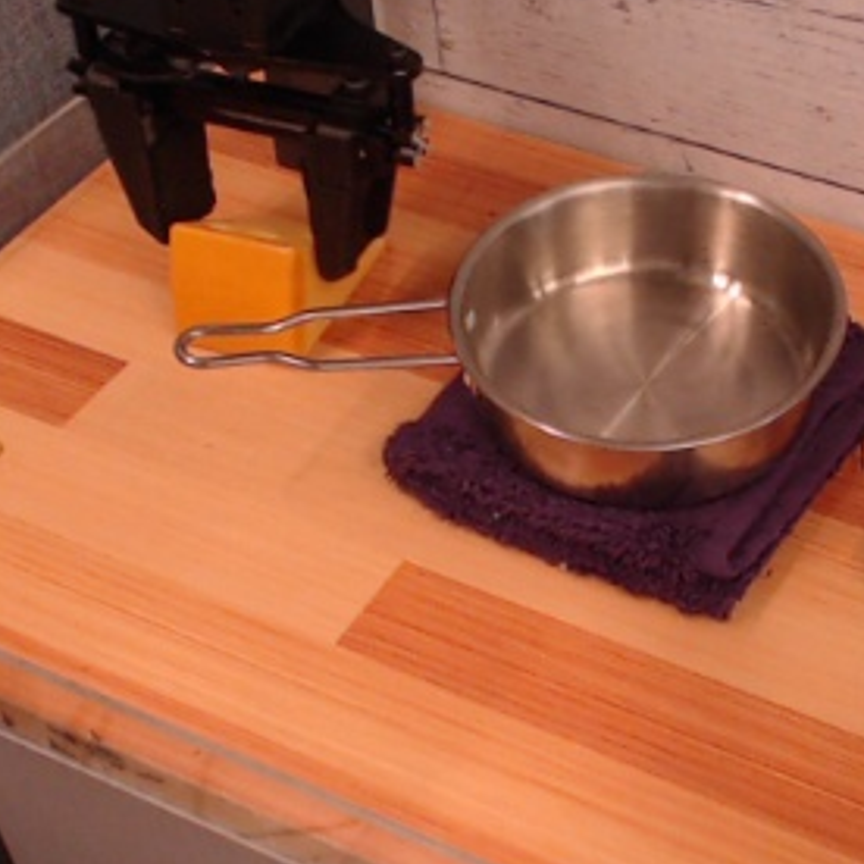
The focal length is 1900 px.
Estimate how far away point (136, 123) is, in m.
0.503
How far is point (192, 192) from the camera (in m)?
0.539
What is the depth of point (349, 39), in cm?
48.5
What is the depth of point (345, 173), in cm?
48.8
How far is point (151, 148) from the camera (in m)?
0.513
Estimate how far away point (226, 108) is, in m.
0.500
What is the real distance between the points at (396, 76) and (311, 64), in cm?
2.2
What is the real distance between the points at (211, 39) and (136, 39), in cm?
3.6
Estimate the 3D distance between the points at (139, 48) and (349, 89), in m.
0.061
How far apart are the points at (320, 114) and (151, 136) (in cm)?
5.3
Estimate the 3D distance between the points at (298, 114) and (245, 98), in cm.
1.6
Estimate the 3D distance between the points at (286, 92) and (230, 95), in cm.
1.5
